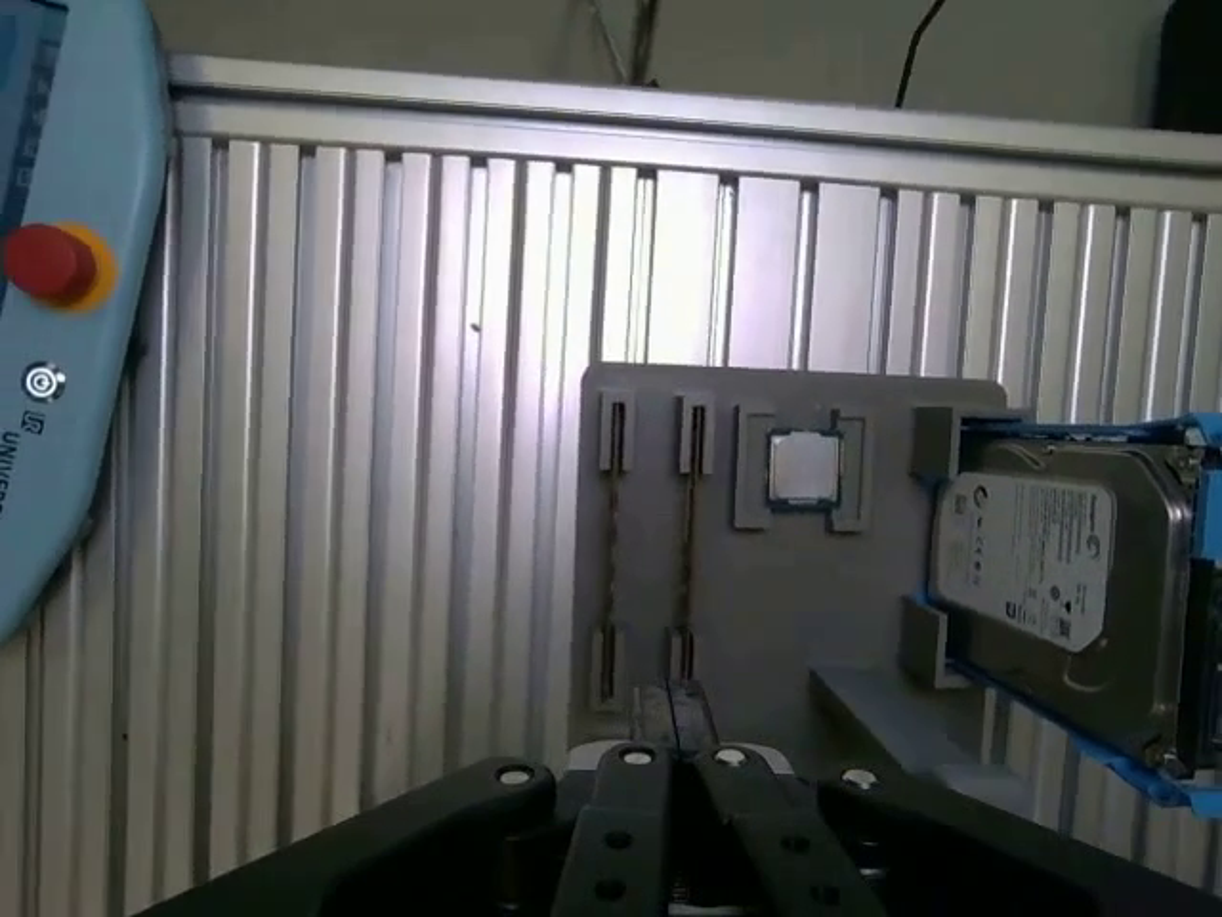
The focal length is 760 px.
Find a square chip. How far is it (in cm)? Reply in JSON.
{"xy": [802, 469], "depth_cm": 34.9}
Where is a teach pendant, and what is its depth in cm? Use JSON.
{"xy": [58, 287], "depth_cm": 29.9}
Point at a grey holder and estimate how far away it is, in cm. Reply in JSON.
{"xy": [764, 574], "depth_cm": 36.3}
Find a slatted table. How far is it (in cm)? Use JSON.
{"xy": [382, 478], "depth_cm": 36.0}
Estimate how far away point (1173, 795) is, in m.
0.222
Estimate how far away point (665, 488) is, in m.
0.356
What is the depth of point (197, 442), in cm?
35.3
